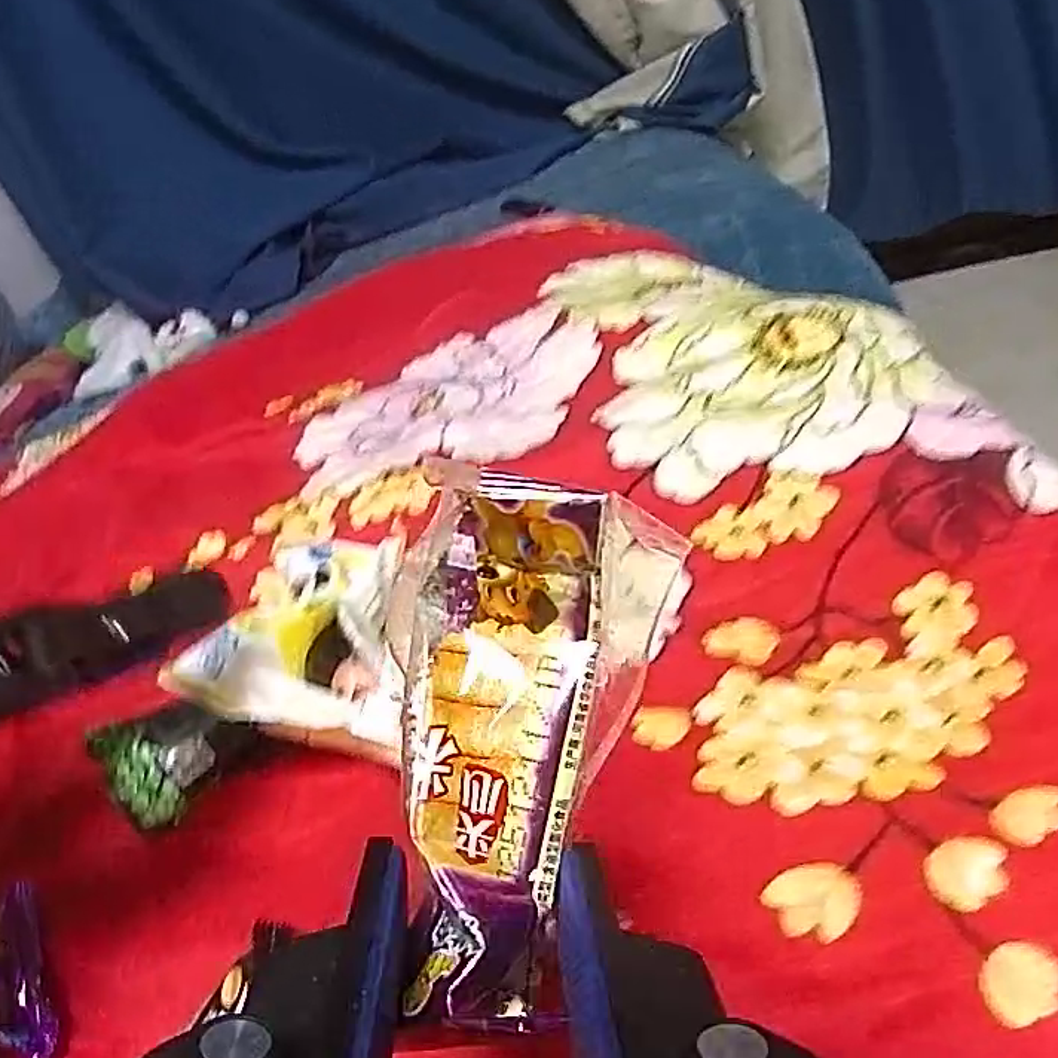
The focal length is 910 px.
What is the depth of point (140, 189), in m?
1.411
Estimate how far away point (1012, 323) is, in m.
1.407
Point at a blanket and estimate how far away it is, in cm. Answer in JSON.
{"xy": [972, 806], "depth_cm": 17.7}
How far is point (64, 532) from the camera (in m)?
0.516
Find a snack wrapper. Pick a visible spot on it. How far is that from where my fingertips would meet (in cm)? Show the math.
Where the fingertips would meet: at (489, 897), depth ≈ 12.9 cm
Snack wrapper: at (534, 604), depth ≈ 11.8 cm
Ahead = object depth - fingertip depth = 11.8 - 12.9 = -1.1 cm
Right of the fingertips ≈ 0.6 cm
Down from the fingertips ≈ -4.2 cm
Straight-line distance = √(ahead² + right² + down²) = √((-1.1)² + 0.6² + (-4.2)²) = 4.4 cm
